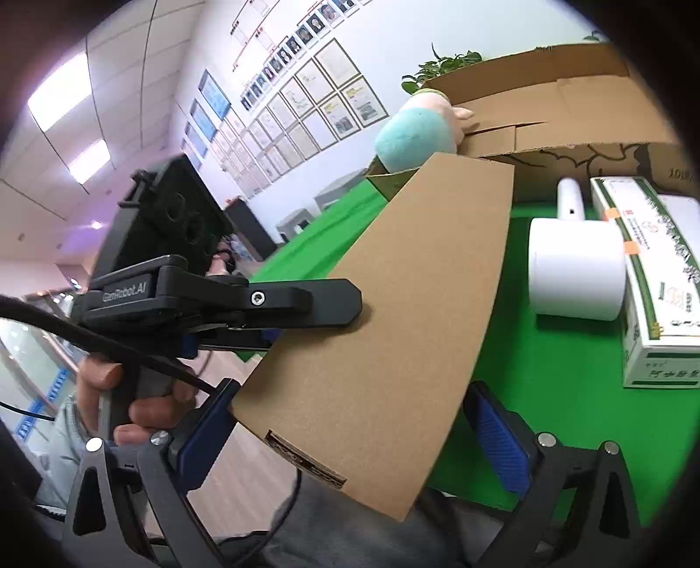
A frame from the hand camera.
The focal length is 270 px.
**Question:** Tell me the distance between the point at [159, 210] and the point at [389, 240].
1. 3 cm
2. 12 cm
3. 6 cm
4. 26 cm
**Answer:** 2. 12 cm

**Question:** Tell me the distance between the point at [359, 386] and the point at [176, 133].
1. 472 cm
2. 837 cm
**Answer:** 1. 472 cm

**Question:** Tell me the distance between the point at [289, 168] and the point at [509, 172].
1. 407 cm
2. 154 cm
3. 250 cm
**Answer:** 3. 250 cm

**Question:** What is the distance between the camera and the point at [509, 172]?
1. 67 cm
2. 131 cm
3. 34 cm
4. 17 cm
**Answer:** 4. 17 cm

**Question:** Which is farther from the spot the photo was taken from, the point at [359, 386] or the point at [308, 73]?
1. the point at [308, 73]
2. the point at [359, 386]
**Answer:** 1. the point at [308, 73]

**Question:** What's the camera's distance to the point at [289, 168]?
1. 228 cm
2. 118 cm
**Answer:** 1. 228 cm

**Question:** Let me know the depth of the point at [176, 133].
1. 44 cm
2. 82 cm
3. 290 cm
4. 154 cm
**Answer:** 3. 290 cm

